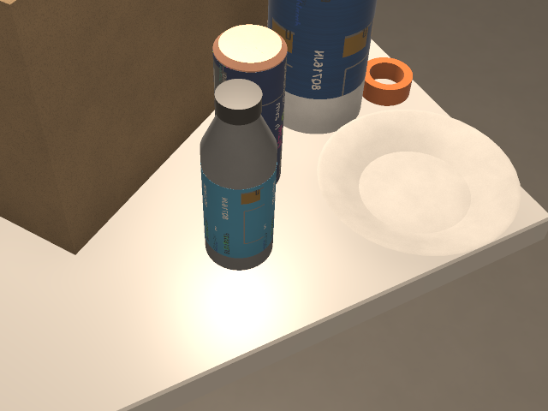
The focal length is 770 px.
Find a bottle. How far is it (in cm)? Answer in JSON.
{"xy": [238, 178], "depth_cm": 50.2}
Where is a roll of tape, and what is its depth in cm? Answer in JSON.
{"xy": [387, 91], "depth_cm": 69.4}
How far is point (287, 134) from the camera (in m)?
0.678
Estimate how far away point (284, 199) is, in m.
0.626
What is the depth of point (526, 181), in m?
1.516
